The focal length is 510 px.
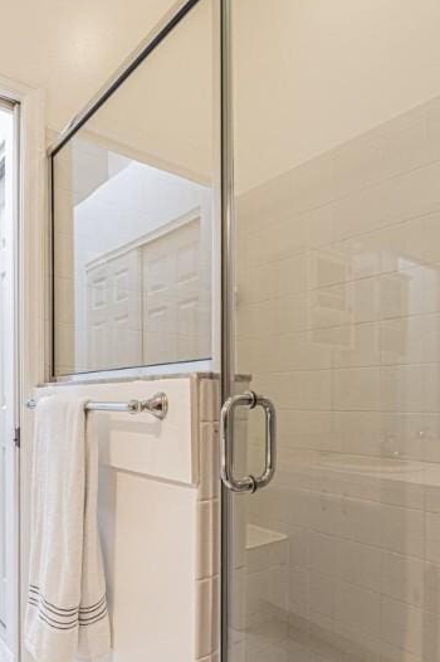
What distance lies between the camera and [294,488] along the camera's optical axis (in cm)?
124

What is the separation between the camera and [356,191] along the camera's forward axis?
1432 millimetres

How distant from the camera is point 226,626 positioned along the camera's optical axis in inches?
38.2

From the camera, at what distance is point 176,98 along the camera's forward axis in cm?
150

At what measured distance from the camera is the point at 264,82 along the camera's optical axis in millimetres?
1347

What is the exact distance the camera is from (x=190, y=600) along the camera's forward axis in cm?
94

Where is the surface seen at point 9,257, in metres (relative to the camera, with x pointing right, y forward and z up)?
(-0.83, 2.09, 0.28)

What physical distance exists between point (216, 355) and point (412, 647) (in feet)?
2.97

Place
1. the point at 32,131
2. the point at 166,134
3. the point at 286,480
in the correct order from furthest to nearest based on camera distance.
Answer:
the point at 32,131, the point at 166,134, the point at 286,480

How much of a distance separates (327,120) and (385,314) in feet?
1.98

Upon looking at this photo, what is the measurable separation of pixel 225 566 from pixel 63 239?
1290 mm

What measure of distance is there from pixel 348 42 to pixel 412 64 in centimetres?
19

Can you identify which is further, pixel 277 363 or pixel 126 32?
pixel 126 32

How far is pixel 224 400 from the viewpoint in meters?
1.02

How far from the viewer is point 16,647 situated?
5.58ft

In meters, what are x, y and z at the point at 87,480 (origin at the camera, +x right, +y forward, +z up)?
(-0.32, 1.21, -0.36)

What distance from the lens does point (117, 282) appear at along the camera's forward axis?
5.26ft

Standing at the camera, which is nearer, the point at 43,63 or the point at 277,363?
the point at 277,363

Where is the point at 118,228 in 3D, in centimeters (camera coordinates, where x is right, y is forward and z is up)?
(-31, 163, 31)

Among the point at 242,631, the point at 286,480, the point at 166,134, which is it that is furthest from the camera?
the point at 166,134

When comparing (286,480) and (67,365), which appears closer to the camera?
(286,480)

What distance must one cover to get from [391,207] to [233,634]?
1120mm

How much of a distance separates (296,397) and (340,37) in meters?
1.00
